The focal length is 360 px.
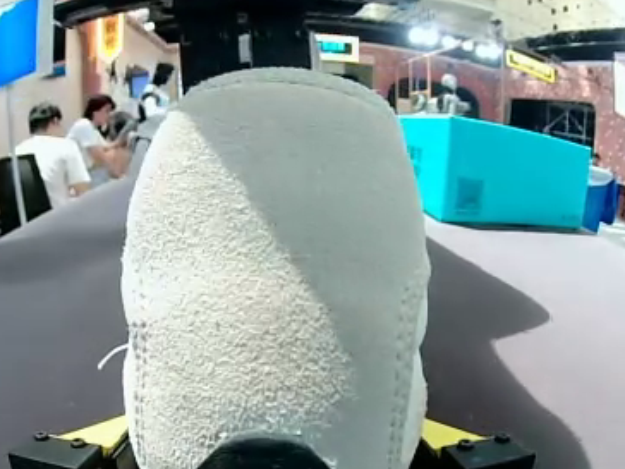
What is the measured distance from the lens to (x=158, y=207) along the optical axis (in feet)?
0.222

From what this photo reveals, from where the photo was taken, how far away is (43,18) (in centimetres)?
89.6

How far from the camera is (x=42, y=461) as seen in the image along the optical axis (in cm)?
5.0

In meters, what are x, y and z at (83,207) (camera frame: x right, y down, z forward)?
(-0.413, -0.064, 0.565)

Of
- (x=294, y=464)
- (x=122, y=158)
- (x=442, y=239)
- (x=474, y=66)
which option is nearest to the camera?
(x=294, y=464)

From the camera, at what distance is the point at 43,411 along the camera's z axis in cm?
12.0

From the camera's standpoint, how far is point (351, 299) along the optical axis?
66mm

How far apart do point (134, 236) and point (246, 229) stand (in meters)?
0.025

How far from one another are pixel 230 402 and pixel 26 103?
417.6cm

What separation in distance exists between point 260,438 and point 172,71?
3.554 meters

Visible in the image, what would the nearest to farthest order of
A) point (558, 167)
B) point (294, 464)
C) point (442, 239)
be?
point (294, 464)
point (442, 239)
point (558, 167)

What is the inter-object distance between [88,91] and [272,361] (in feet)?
16.939

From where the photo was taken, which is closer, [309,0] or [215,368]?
[215,368]

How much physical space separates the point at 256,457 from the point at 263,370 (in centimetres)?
1.6

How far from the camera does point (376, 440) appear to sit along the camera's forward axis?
0.063 m

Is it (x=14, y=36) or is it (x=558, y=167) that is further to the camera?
(x=14, y=36)

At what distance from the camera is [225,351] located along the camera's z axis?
6.1 cm

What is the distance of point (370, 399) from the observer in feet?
0.209

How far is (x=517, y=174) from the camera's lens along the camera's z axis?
454mm

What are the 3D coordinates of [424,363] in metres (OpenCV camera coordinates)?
(0.062, 0.067, 0.179)

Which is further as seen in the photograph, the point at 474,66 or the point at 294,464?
the point at 474,66

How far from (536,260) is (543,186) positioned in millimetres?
190

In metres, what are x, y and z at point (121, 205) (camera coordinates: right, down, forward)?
(-0.324, -0.059, 0.558)
